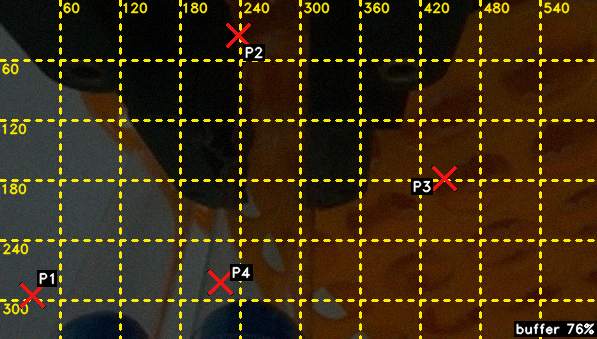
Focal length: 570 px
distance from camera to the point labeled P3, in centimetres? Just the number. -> 12.7
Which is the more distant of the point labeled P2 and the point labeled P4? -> point labeled P2
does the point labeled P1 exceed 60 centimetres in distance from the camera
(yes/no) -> no
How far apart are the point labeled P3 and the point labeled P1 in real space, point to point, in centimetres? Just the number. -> 18.0
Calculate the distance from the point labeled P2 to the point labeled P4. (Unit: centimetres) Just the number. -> 4.2
